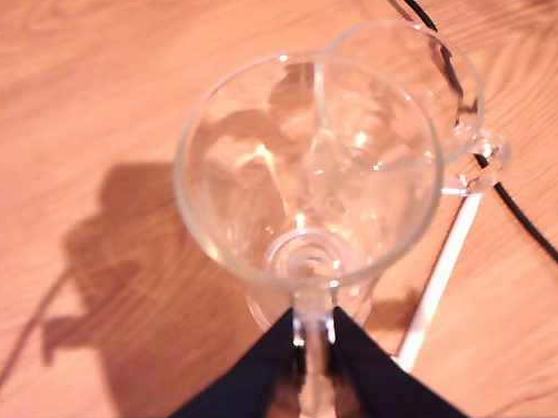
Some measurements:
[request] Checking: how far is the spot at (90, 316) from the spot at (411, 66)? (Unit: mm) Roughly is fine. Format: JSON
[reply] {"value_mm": 195}
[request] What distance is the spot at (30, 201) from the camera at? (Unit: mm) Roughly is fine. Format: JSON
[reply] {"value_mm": 276}
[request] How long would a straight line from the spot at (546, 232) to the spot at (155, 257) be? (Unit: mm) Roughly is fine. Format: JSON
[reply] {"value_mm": 222}
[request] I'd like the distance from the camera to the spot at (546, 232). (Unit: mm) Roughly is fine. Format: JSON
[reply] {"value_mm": 286}
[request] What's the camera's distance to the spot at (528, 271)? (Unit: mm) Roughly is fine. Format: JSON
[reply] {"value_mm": 279}
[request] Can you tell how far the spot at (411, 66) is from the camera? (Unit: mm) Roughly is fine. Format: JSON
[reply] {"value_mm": 187}
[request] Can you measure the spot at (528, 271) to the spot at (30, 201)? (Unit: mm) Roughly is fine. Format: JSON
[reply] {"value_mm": 276}
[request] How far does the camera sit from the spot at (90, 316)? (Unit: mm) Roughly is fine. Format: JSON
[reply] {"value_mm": 260}
